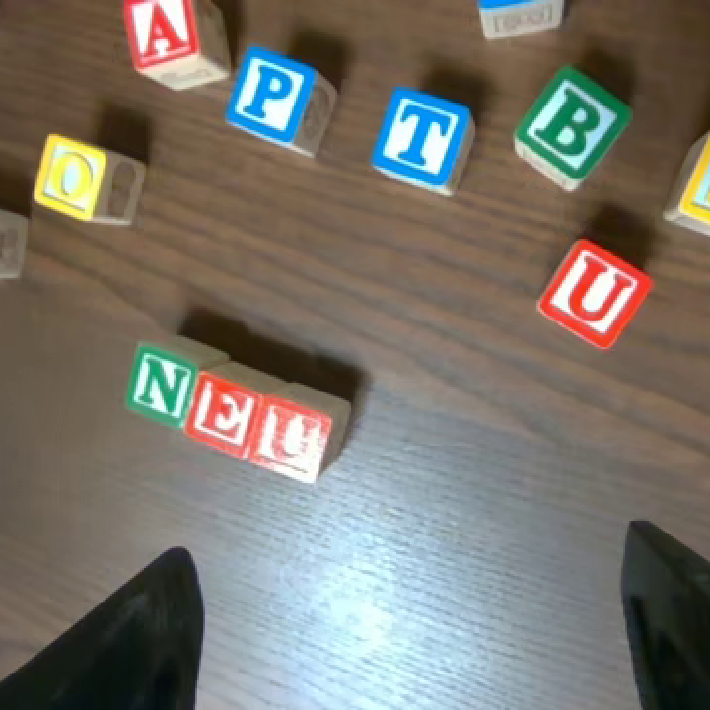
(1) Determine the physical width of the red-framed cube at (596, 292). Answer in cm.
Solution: 3.1 cm
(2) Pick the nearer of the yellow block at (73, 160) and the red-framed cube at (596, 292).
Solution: the red-framed cube
